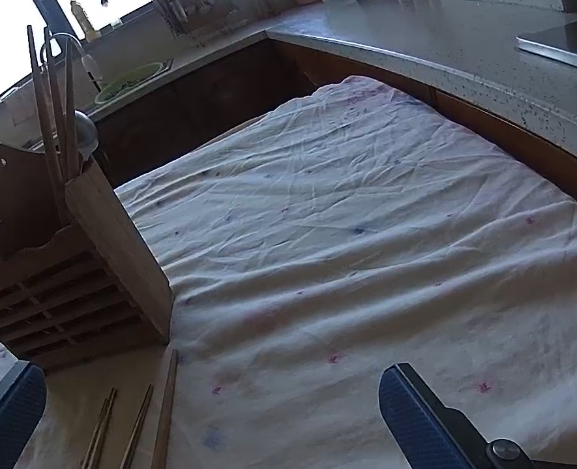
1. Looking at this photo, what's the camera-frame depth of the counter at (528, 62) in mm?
333
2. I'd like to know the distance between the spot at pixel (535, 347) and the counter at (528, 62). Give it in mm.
301
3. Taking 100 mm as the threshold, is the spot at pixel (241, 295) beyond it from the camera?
yes
